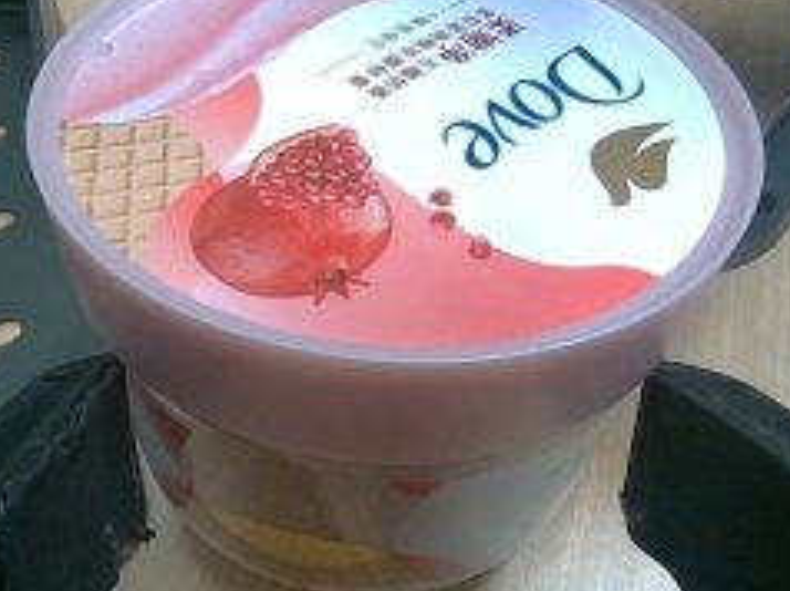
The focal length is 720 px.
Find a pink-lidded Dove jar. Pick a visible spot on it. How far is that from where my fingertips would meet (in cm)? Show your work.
Where the fingertips would meet: pixel (377, 426), depth ≈ 11.4 cm
Pink-lidded Dove jar: pixel (399, 184), depth ≈ 8.0 cm
Forward = object depth − fingertip depth = 8.0 − 11.4 = -3.4 cm
Right of the fingertips ≈ 0.0 cm
Down from the fingertips ≈ -2.9 cm
Distance = √(forward² + right² + down²) = √((-3.4)² + 0.0² + (-2.9)²) = 4.5 cm
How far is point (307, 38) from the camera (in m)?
0.09
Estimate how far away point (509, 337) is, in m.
0.07
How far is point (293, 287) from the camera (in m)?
0.07
